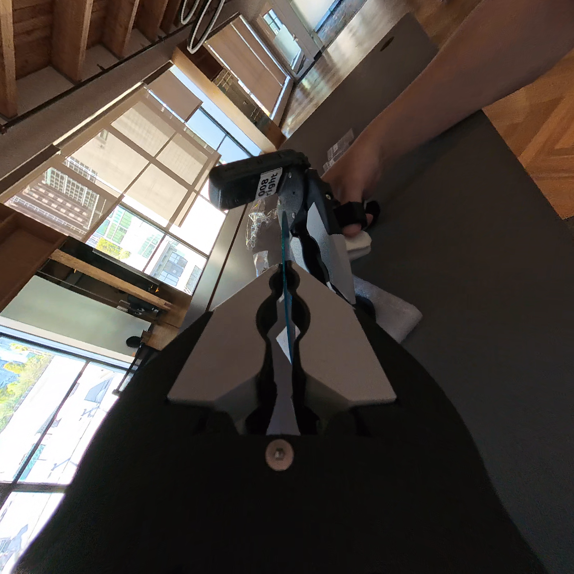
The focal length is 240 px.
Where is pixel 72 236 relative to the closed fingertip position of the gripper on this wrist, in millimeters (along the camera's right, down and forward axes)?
(-2683, -622, 2856)

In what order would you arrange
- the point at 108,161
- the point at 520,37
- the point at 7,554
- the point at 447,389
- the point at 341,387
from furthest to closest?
the point at 108,161
the point at 7,554
the point at 520,37
the point at 447,389
the point at 341,387

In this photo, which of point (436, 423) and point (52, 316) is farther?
point (52, 316)

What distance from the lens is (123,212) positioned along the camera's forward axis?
12.168ft

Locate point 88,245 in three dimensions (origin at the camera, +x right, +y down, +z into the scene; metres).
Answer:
(-2.567, -0.533, 3.121)

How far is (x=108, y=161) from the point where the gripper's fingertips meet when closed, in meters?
4.810

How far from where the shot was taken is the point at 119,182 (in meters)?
3.683

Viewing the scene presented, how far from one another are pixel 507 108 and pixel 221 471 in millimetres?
2526

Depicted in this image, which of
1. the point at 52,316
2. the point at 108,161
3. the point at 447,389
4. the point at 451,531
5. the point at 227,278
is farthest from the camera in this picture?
the point at 108,161

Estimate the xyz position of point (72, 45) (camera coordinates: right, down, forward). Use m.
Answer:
(-2.803, -3.151, 3.147)

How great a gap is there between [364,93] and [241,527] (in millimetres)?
698

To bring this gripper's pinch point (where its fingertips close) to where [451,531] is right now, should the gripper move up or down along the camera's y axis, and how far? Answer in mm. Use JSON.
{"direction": "down", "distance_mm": 55}

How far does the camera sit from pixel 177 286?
4.027 meters

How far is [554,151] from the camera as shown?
1.291 metres

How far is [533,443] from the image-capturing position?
0.411ft

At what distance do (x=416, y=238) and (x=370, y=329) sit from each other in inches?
7.77

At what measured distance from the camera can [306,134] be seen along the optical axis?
0.705m

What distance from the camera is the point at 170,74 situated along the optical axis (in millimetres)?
4994

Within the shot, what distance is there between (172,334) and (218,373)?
362.3 cm

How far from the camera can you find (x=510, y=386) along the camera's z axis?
0.465 ft

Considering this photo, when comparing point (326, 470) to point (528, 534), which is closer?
point (326, 470)

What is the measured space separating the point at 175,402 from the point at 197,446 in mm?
17

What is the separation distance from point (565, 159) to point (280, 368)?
1879 mm

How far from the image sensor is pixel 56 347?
266.4 centimetres

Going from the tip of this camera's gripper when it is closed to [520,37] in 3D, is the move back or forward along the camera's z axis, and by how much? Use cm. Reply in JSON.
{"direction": "forward", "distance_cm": 6.0}

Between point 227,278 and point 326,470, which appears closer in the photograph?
point 326,470

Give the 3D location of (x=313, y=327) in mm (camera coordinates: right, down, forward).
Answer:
(10, 15, 88)
